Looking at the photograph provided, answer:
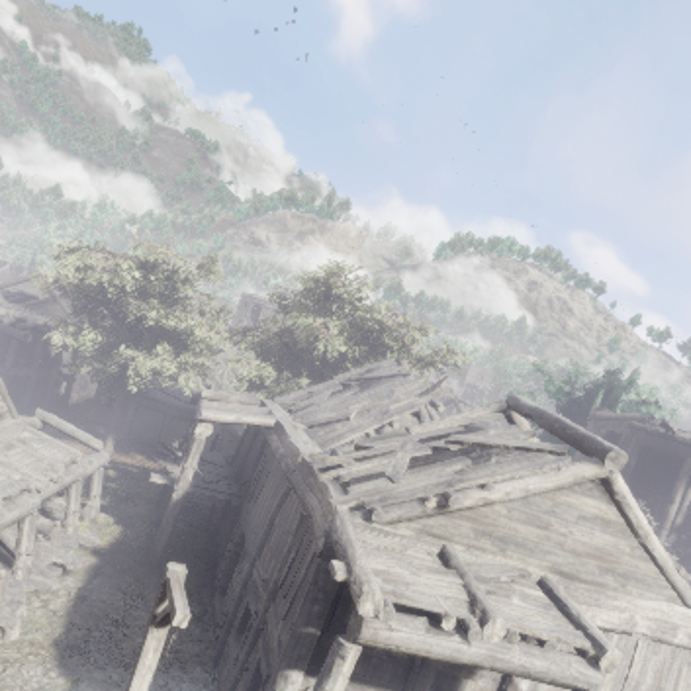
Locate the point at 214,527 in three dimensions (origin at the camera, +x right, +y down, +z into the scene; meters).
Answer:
(-5.09, 7.13, 23.19)

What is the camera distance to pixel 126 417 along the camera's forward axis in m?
37.4

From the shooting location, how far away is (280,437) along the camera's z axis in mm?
18634

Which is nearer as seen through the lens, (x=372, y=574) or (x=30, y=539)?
(x=372, y=574)

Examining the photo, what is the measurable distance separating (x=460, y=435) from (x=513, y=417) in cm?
288

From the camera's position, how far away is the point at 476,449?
13523 mm

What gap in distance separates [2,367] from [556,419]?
33.4 m

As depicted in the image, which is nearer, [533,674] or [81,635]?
[533,674]

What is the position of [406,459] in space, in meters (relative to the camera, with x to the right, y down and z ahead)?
(1.30, 2.52, 13.33)

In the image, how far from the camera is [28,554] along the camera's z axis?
14.7 metres

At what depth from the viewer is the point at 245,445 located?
24.0 metres

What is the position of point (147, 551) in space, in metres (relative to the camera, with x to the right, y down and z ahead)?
(-6.74, 7.04, 20.10)

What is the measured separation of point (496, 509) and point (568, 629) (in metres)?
2.48

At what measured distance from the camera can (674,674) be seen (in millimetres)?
13039

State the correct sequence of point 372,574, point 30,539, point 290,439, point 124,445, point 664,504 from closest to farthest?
point 372,574 → point 30,539 → point 290,439 → point 664,504 → point 124,445

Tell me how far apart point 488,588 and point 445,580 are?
860 mm

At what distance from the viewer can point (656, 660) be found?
12941mm

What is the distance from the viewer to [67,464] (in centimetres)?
1786

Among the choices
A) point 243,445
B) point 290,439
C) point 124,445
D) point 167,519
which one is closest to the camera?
point 290,439

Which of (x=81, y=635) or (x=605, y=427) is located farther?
(x=605, y=427)

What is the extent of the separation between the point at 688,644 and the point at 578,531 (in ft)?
13.1

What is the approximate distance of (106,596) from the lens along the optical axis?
17692 millimetres

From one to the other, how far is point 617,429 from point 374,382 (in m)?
12.8
